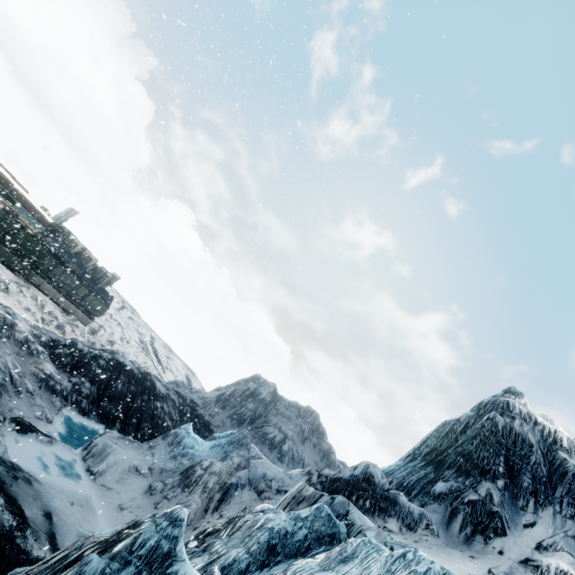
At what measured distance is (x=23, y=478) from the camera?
24.6 feet

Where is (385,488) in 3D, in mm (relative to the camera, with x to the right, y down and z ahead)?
(4716, 9625, 13781)

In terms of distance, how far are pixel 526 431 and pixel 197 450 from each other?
2038cm

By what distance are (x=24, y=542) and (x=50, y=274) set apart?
24033mm

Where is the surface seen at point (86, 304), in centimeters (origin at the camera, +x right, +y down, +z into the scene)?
(-1853, 153, 2653)

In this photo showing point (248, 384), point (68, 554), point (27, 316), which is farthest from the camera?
point (248, 384)

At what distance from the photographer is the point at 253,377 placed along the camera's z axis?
140 feet

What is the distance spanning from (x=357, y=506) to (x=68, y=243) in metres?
29.4

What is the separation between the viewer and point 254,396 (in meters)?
36.3

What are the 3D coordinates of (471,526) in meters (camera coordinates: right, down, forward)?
(8.67, 11.30, 13.57)

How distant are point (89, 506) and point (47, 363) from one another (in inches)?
277

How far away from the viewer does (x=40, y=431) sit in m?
10.1

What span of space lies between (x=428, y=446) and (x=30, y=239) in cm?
3297

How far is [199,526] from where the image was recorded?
1016cm

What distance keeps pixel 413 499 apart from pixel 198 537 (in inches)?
546

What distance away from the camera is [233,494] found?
37.4 ft

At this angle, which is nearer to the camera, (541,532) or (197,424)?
(541,532)

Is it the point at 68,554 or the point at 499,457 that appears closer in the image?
the point at 68,554

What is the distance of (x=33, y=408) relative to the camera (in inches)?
422

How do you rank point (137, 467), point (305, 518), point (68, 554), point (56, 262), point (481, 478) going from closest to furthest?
point (68, 554) → point (305, 518) → point (137, 467) → point (481, 478) → point (56, 262)

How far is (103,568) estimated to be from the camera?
3.08 meters

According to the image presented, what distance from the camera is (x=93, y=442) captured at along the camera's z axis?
460 inches
